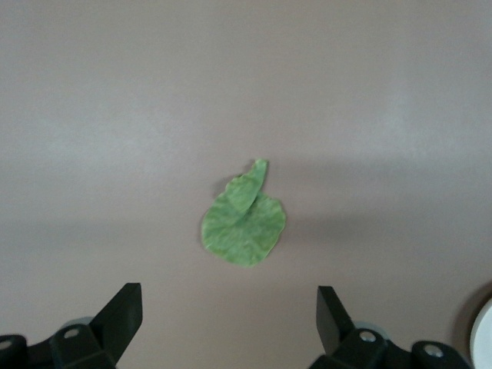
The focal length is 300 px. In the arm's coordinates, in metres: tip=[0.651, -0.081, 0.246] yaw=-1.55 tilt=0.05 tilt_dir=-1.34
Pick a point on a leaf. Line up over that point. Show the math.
Leaf: pixel (243, 223)
Where the gripper would land: (232, 220)
Gap right in the image ≈ 0.014 m
Gap up in the image ≈ -0.005 m
Image right, in the arm's axes = (cos(yaw), sin(yaw)) = (cos(-1.55), sin(-1.55)) = (0.021, -1.000)
Image up, in the arm's axes = (-sin(yaw), cos(yaw)) = (1.000, 0.021)
Move = gap right × image right + gap up × image up = 0.014 × (0.021, -1.000) + (-0.005) × (1.000, 0.021) = (-0.005, -0.014) m
New position = tip + move = (0.651, -0.081) + (-0.005, -0.014) = (0.646, -0.095) m
Distance to move = √((-0.005)² + (-0.014)²) = 0.015 m
Lined up to begin with (within 0.02 m)? 0.015 < 0.02, so yes
